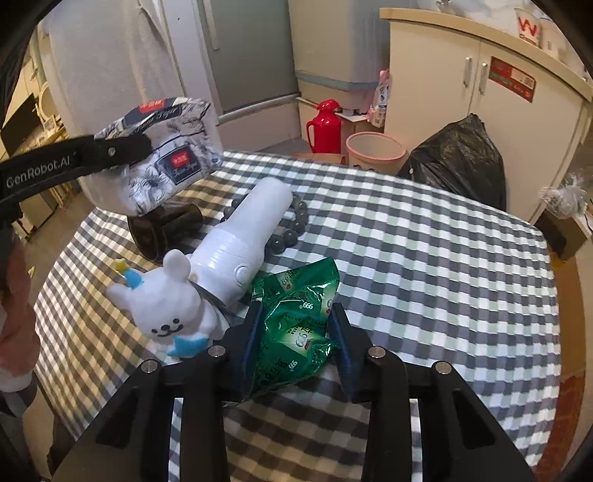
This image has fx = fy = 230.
Depth of the spot at pixel <280, 64> from the viewer, in m? A rough figure will do. Just the number.

0.92

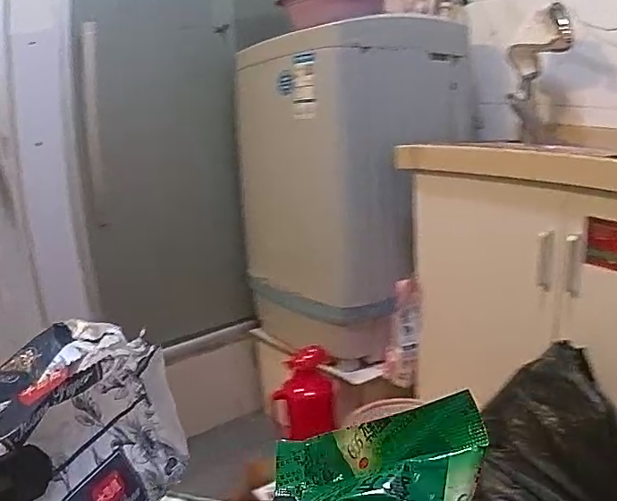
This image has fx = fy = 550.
Depth of the spot at pixel <409, 361> from the viewer, in m? A rough figure will do. Just the number.

1.21

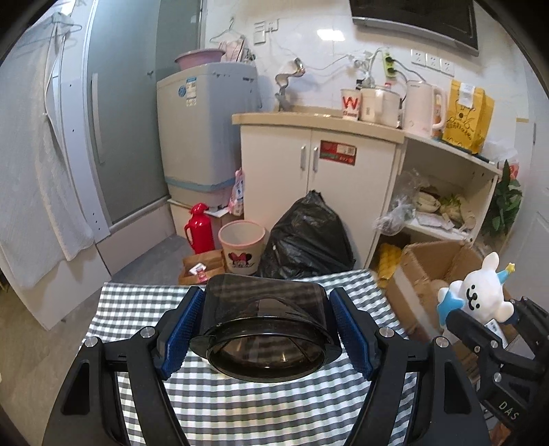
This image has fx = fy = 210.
Depth of the spot at pixel <284, 248> from the viewer, in m? A rough figure will do. Just the number.

0.87

